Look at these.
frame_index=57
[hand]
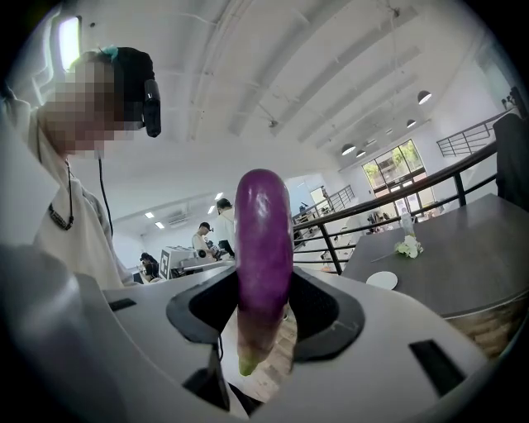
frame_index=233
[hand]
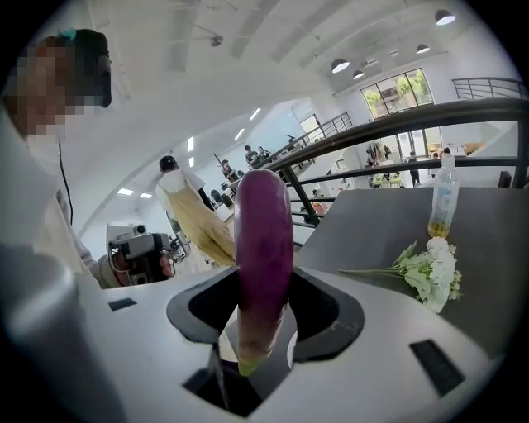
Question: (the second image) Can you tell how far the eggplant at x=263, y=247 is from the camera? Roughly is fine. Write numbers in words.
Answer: Seven centimetres.

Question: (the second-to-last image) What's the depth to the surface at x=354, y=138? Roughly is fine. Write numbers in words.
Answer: Five hundred centimetres.

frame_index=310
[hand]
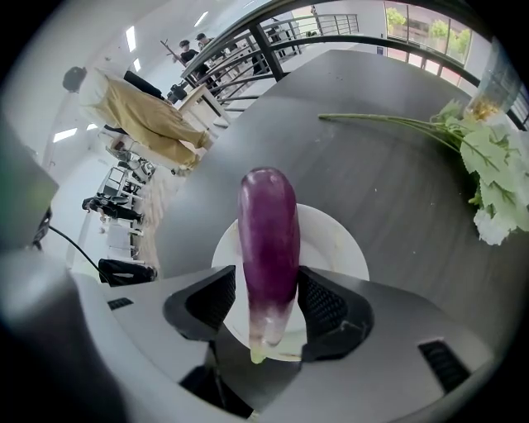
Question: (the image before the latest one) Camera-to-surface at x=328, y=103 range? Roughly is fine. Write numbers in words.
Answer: Four hundred one centimetres.

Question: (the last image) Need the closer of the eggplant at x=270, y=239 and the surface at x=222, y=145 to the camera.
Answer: The eggplant at x=270, y=239.

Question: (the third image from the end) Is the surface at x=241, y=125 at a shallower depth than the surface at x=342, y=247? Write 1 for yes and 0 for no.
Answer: 0

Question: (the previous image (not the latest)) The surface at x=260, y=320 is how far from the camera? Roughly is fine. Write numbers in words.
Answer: Eight centimetres.

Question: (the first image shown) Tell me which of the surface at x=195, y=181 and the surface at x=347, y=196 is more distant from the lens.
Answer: The surface at x=347, y=196.

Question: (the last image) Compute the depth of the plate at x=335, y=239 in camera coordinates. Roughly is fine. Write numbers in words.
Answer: Nine centimetres.

